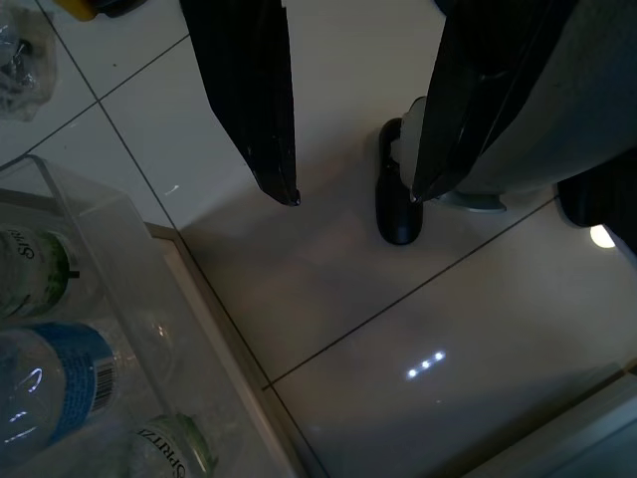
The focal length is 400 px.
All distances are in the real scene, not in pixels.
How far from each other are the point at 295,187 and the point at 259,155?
23 millimetres

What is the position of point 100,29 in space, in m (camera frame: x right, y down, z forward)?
(-0.383, -0.386, 0.686)

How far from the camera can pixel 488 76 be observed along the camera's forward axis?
0.221 feet

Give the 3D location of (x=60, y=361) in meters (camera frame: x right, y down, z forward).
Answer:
(-0.112, 0.050, 0.169)

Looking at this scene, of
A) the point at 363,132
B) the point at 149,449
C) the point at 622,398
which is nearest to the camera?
the point at 149,449

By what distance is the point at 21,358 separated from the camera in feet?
0.53

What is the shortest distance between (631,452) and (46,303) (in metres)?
0.63

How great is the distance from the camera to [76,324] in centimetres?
20.2

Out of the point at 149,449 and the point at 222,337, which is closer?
the point at 149,449

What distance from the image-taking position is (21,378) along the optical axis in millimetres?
158

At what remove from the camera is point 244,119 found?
75 millimetres

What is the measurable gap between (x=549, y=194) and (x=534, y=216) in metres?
0.04

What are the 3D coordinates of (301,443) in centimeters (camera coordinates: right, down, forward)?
(-2.5, 31.6, 62.8)

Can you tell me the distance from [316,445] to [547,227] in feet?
1.66

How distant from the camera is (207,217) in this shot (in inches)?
25.90

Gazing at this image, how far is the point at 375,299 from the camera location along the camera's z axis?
633 mm

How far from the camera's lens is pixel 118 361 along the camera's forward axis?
204 millimetres

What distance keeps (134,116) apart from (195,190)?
0.17m

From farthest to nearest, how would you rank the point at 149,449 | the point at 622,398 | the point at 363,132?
the point at 363,132, the point at 622,398, the point at 149,449

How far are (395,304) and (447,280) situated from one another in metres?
0.09

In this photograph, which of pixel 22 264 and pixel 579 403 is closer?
pixel 22 264

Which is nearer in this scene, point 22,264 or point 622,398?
point 22,264

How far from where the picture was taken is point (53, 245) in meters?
0.24
